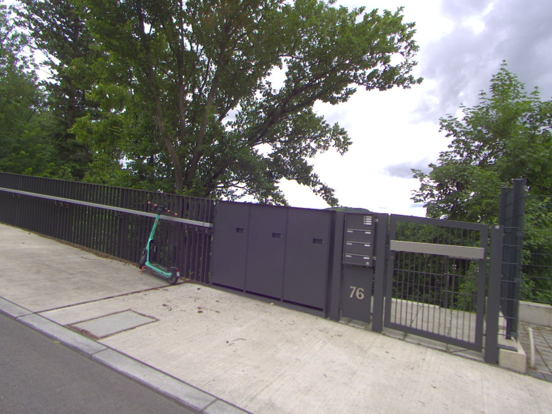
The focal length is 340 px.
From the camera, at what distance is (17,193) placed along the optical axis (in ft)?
29.0

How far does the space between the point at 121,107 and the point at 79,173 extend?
12.9 meters

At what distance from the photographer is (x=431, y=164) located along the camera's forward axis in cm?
965

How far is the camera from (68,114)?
22.0 m

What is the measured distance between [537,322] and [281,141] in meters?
6.35

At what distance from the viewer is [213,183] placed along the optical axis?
7.67 m

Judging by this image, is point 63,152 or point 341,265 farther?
point 63,152

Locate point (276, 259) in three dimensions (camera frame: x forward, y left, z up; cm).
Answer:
(519, -1, -78)

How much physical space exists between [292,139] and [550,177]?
6436 mm

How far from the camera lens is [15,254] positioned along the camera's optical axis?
20.8ft

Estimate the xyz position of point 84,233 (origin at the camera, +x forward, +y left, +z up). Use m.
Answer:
(7.67, 4.25, -0.56)

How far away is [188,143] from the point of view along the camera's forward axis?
7.43m

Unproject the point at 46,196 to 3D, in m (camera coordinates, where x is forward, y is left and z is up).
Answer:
(8.21, 5.41, 0.23)

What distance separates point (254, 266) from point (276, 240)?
55cm

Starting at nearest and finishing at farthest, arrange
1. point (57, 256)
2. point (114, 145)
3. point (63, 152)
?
point (57, 256)
point (114, 145)
point (63, 152)

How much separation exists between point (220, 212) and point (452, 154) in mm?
7388

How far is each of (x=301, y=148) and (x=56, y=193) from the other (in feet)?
22.2

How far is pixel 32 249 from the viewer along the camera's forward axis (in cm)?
688

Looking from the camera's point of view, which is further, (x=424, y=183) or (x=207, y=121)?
(x=424, y=183)

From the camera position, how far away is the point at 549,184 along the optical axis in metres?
8.05

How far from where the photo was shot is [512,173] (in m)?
7.93

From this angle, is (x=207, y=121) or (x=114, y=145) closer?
(x=207, y=121)

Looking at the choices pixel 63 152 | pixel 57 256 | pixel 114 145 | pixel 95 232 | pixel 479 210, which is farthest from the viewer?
pixel 63 152
